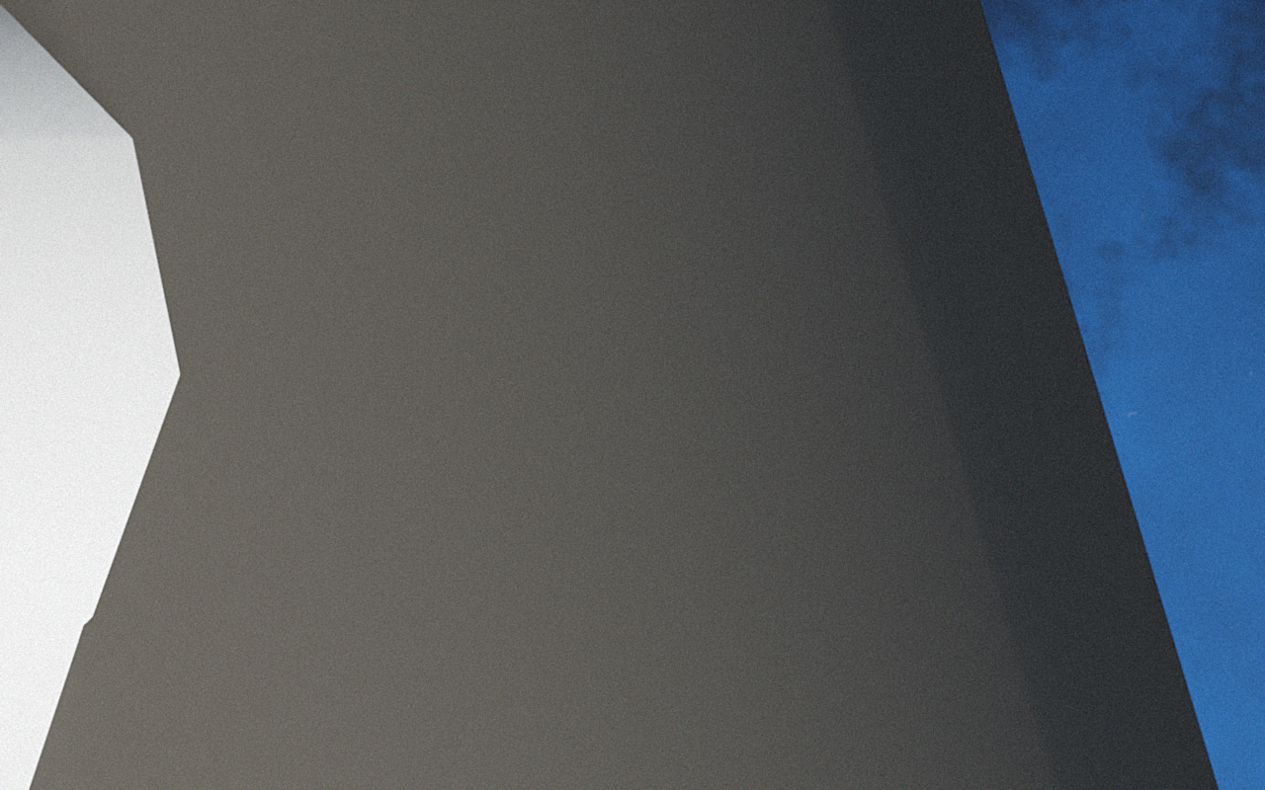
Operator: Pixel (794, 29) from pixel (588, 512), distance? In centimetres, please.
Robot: about 4.3 cm
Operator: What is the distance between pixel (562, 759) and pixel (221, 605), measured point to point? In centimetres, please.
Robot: about 2.8 cm
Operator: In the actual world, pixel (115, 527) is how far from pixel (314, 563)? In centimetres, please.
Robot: about 1.8 cm
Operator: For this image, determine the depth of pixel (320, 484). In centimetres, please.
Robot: about 18.7 cm
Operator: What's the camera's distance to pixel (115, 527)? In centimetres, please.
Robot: about 19.4 cm
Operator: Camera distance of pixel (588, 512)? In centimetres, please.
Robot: about 18.6 cm
